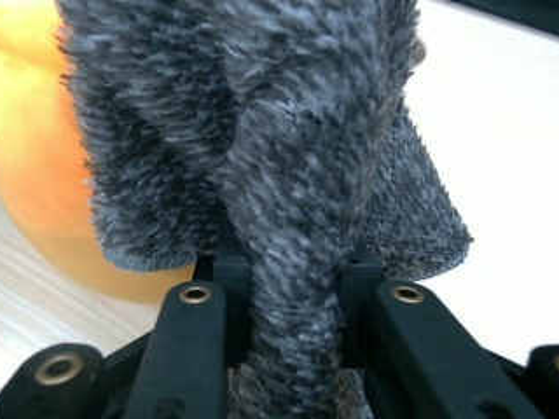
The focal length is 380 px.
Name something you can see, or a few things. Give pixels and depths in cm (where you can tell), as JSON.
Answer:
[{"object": "orange plush ball", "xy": [35, 175]}, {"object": "grey furry cloth", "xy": [271, 157], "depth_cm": 7.0}, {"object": "table", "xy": [542, 149], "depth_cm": 28.8}]

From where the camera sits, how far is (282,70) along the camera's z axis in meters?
0.065

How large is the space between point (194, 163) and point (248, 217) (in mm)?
21

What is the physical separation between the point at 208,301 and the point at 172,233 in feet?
0.108

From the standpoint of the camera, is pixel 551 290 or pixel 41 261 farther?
pixel 551 290

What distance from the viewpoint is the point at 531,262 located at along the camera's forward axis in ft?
0.794

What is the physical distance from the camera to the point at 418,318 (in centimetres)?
6.8

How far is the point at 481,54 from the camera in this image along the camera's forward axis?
0.334 metres

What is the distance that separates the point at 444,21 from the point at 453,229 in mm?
305

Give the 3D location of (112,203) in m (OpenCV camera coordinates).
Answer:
(-0.040, -0.001, 0.088)

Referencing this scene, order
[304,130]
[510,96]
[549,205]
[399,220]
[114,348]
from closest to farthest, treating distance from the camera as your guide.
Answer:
[304,130] < [399,220] < [114,348] < [549,205] < [510,96]

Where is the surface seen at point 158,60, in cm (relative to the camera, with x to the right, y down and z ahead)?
(-2.3, -2.8, 7.0)

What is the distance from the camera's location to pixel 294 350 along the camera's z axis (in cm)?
7.7

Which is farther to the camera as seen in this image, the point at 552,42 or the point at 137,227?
the point at 552,42

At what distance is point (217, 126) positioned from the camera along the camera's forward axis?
0.081 metres

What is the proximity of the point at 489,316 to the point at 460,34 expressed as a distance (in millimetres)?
250

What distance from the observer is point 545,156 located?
0.285 metres

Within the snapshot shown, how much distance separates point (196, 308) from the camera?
0.222 feet
